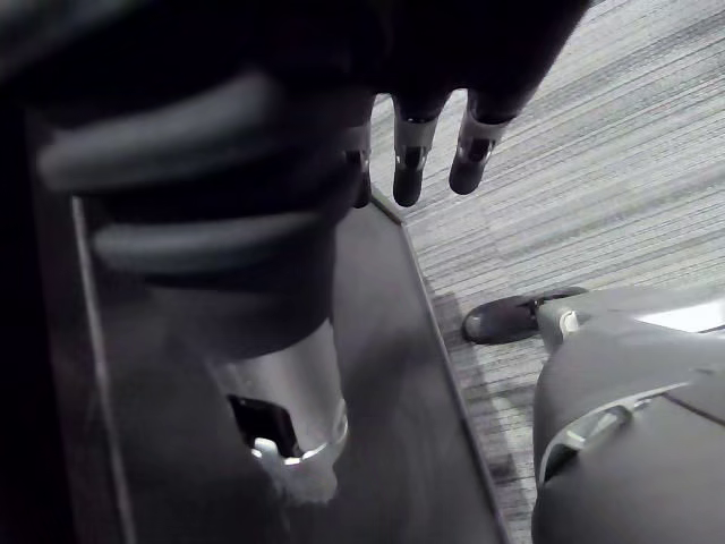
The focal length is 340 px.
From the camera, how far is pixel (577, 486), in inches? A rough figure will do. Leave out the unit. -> 4
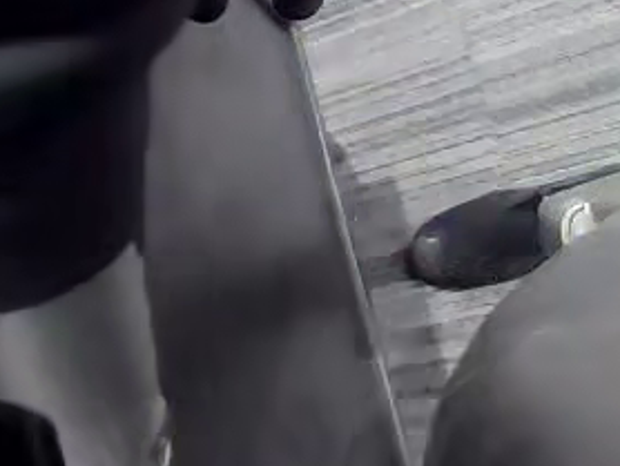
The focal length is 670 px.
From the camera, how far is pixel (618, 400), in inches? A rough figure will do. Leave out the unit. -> 4
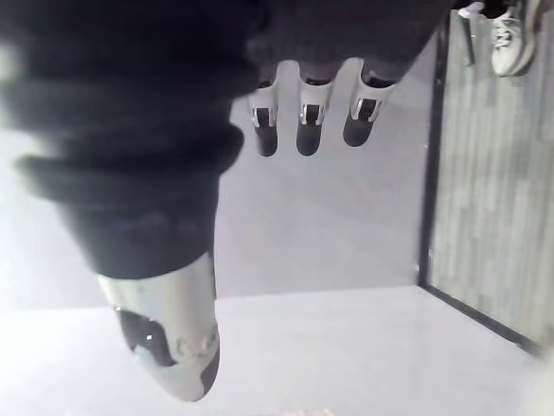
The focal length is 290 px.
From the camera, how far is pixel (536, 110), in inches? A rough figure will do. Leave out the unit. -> 30
